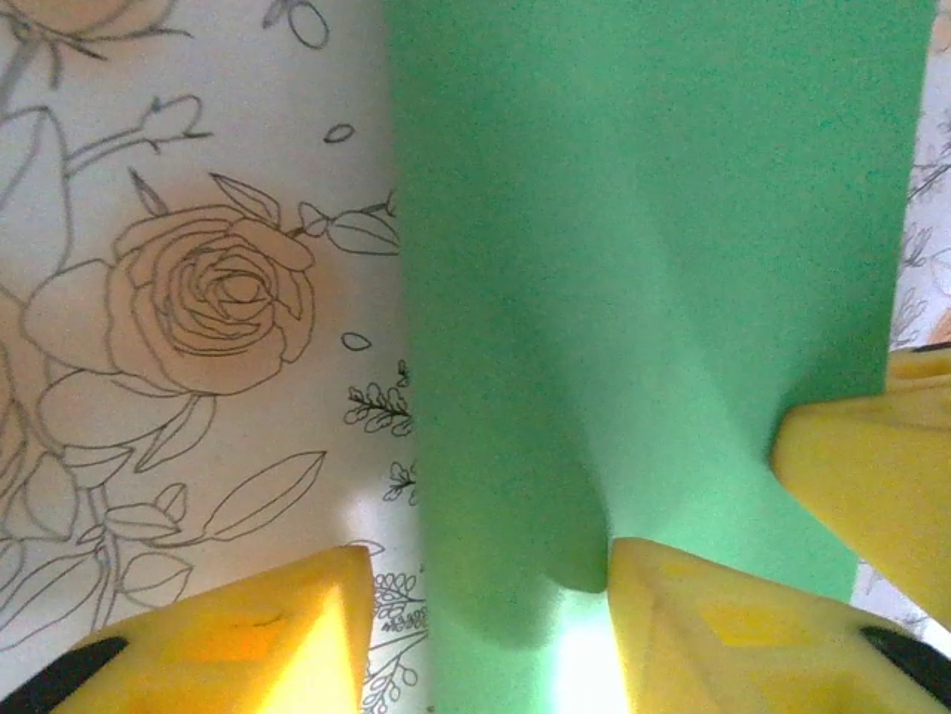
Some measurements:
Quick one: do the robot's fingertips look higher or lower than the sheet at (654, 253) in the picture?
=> In the picture, the robot's fingertips appear lower than the sheet at (654, 253).
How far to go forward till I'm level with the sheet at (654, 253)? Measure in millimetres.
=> Looks like 26 mm.
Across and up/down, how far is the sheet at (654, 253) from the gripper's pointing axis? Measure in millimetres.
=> Move 27 mm to the right and 45 mm up.
